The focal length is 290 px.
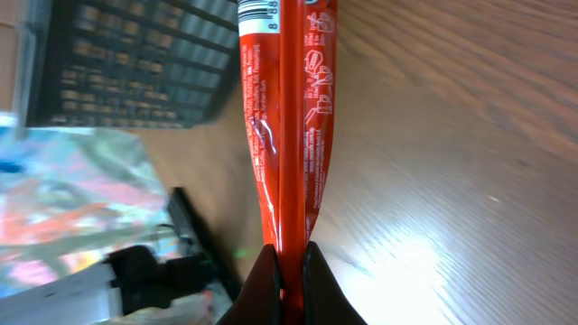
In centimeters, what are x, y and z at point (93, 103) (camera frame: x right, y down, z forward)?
(-25.6, -7.7, 38.6)

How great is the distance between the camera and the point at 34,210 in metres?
0.862

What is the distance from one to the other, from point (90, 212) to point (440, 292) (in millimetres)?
1057

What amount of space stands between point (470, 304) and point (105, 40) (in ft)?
1.527

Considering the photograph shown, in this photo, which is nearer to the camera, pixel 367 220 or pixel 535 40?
pixel 535 40

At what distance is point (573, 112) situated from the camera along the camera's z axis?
21.4 cm

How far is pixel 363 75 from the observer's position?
340mm

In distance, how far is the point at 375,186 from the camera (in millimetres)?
320

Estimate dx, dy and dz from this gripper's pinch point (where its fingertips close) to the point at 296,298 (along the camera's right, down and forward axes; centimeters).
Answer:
(0.3, 0.0, -2.0)

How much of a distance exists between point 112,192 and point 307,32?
3.549ft

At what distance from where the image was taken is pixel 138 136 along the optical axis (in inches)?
36.84

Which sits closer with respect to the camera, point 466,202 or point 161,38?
point 466,202

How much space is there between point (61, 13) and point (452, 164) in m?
0.416

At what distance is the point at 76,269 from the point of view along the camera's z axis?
3.431 feet

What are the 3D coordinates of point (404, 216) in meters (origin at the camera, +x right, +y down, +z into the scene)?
(0.120, 0.056, 0.296)

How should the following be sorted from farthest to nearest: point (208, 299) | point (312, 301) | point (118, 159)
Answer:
point (118, 159)
point (208, 299)
point (312, 301)

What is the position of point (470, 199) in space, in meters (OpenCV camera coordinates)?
(0.162, 0.033, 0.256)

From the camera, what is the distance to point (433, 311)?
0.271 metres

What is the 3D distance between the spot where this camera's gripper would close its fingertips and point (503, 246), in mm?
230

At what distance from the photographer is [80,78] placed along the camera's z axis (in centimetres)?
35.4

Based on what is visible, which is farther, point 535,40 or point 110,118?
point 110,118

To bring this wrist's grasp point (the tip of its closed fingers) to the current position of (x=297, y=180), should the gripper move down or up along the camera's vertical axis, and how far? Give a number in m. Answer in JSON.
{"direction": "up", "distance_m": 0.030}

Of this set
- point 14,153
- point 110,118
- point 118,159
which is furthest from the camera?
point 118,159

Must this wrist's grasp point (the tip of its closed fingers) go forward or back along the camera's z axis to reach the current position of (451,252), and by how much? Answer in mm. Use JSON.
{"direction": "forward", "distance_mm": 169}

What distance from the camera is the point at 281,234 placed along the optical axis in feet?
0.253

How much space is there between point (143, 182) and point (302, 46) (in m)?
1.077

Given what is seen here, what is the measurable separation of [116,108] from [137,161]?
62.1 cm
